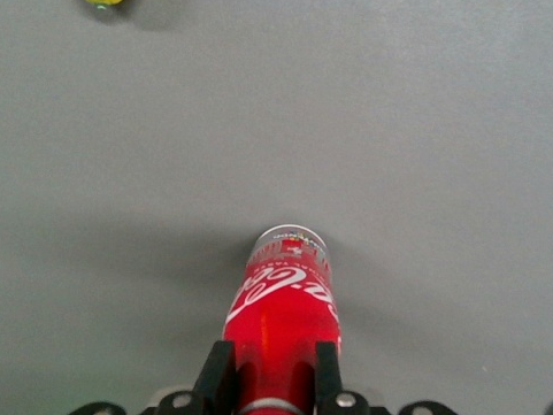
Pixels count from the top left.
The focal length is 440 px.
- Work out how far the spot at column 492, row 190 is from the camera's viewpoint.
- Maybe 0.284m.
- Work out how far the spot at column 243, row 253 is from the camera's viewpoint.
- Maybe 0.302m.
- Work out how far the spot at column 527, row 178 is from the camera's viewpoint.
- Maybe 0.281m.
